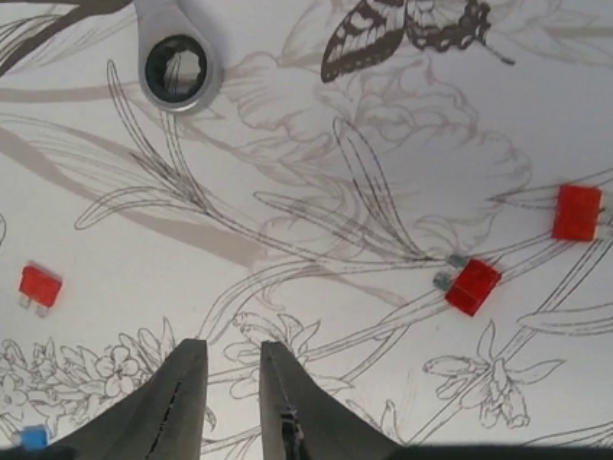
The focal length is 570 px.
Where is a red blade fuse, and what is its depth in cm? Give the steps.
Position in the image: (469, 288)
Endpoints: (450, 302), (480, 261)
Size in pixels = √((480 − 450)² + (302 − 261)²) = 51 px
Actual size ≈ 1.8 cm
Distance from the camera = focal length × actual size / size in pixels = 570 × 1.8 / 51 = 20.1 cm
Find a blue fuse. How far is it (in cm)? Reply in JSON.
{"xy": [31, 437], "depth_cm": 26.5}
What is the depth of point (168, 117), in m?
0.23
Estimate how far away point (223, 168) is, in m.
0.23
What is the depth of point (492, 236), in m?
0.20
